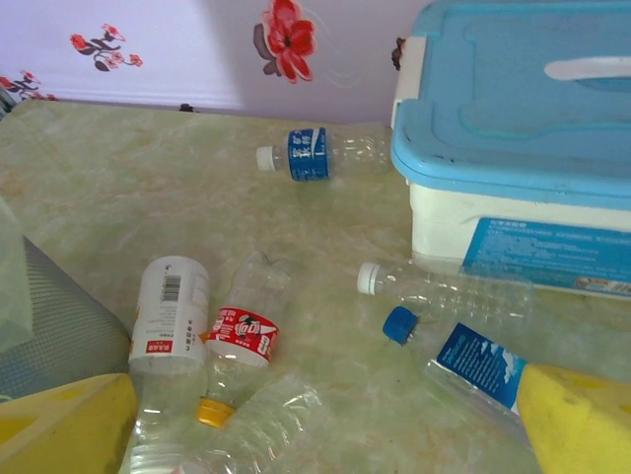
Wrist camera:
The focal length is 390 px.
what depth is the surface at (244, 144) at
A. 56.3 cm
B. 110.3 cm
A.
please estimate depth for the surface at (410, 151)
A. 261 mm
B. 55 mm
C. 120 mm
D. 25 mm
A.
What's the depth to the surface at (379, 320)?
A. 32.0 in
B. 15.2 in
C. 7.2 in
B.
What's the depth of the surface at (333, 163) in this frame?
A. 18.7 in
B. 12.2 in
A.
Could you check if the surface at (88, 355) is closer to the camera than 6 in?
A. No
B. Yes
A.
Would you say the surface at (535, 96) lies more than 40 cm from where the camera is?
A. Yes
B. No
B.
